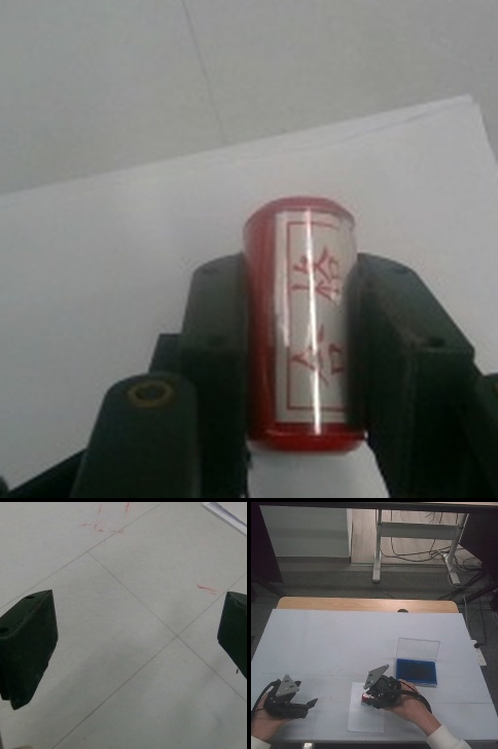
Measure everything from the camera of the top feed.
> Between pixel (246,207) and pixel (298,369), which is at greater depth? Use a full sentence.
Between pixel (246,207) and pixel (298,369), the one lying at greater depth is pixel (246,207).
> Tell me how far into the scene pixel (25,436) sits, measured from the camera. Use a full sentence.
Seen from the camera, pixel (25,436) lies at a depth of 13 cm.
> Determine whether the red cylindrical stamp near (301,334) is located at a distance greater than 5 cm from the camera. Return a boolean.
true
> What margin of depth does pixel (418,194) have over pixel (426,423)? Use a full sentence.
Depth-wise, pixel (418,194) exceeds pixel (426,423) by 7 cm.
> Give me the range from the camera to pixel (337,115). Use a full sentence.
Pixel (337,115) appears at a camera distance of 15 cm.
